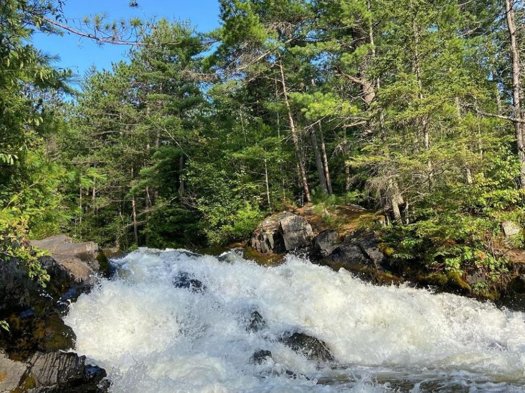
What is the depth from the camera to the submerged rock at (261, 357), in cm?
621.5
